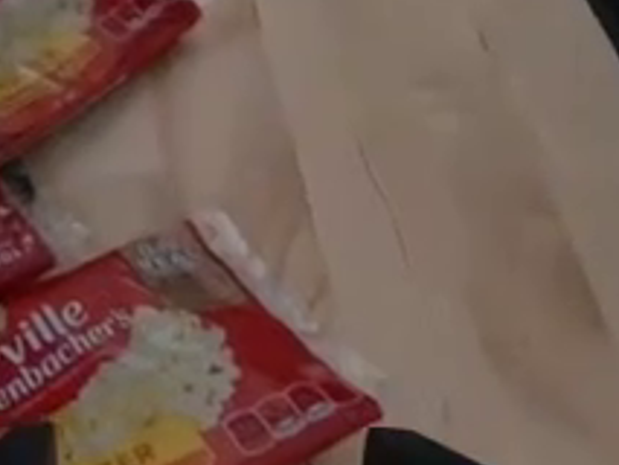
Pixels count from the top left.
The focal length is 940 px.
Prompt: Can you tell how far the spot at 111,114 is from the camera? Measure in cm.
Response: 36.5

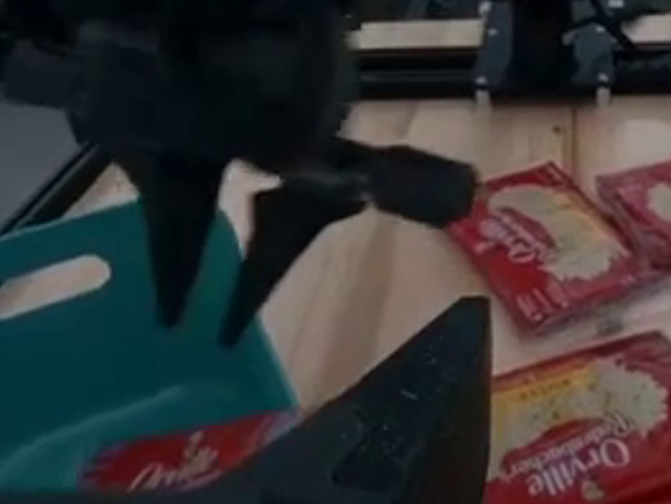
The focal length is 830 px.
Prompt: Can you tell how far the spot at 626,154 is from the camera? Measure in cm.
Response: 62.3

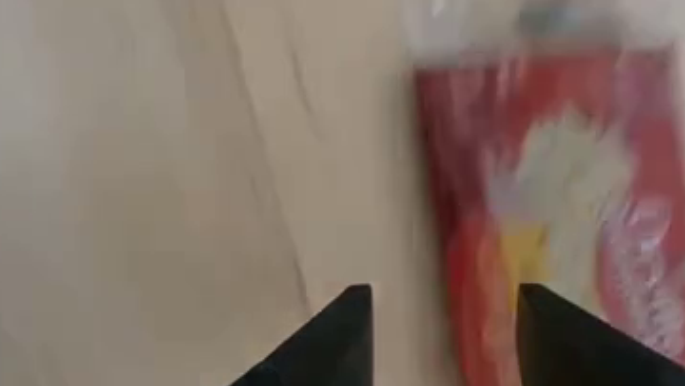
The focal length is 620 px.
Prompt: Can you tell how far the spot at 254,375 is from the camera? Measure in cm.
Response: 7.1

